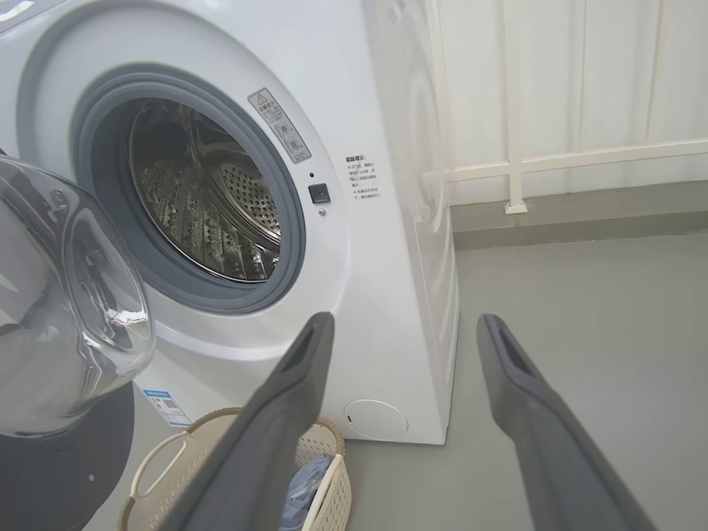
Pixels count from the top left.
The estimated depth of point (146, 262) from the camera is 59.4 centimetres.
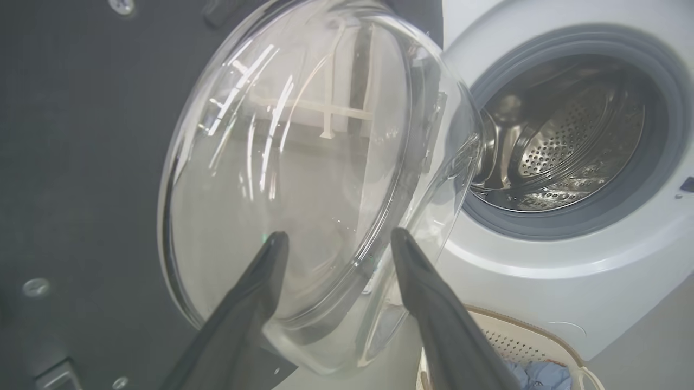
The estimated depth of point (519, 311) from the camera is 54.1 centimetres.
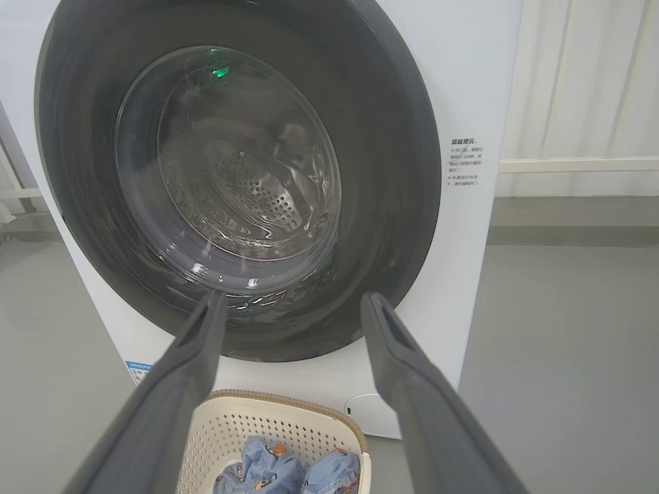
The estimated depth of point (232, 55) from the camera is 33.8 centimetres.
